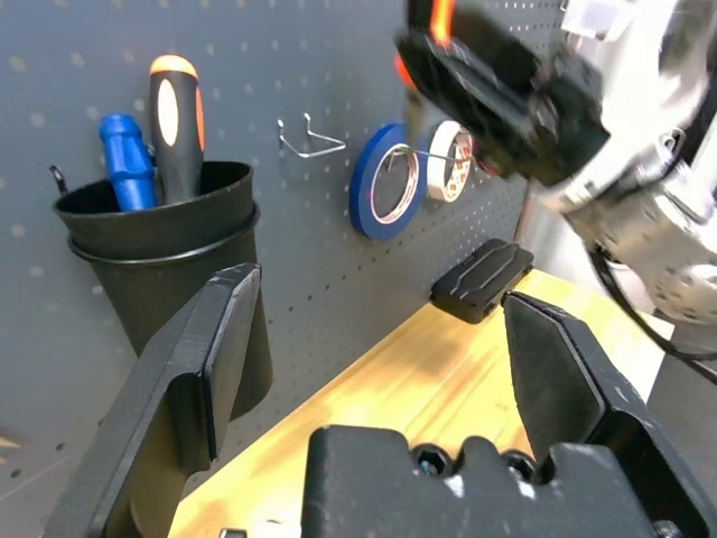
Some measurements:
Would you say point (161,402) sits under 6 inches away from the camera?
Yes.
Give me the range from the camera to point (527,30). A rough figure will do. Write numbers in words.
Twenty-two inches.
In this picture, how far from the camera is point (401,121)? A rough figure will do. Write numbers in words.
Seventeen inches.
